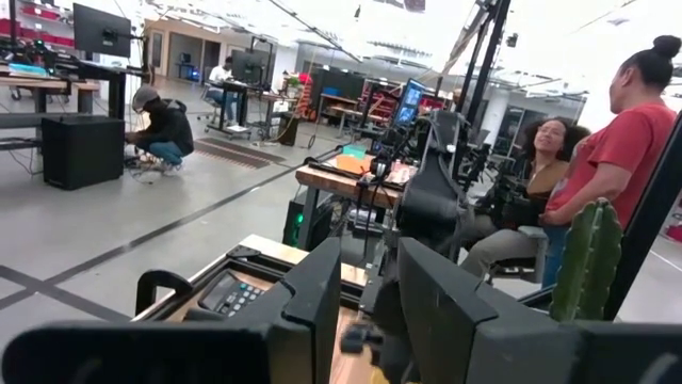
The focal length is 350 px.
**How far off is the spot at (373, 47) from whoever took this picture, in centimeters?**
About 515.6 centimeters from the camera.

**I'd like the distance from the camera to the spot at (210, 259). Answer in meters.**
The spot at (210, 259) sits about 2.441 meters away.

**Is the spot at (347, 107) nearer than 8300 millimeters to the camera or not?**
yep

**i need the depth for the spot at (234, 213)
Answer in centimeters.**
It's roughly 324.1 centimeters from the lens.

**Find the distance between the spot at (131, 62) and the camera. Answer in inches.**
Approximately 151.6 inches.

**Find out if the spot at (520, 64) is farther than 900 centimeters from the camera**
nope

